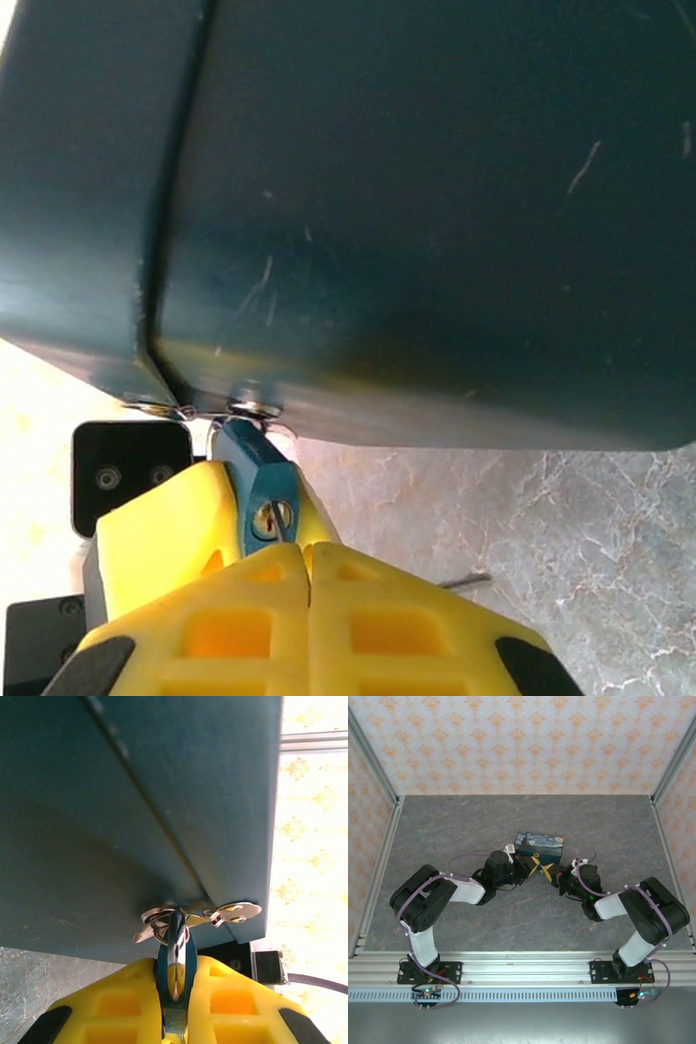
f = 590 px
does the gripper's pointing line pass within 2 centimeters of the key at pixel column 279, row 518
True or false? True.
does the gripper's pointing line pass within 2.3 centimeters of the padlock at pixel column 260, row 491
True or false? True.
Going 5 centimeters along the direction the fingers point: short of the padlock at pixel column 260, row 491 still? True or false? False.
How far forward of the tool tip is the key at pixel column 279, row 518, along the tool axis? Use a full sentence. Along where the gripper points, the separation between its tips and the key at pixel column 279, row 518 is 1.9 centimeters.
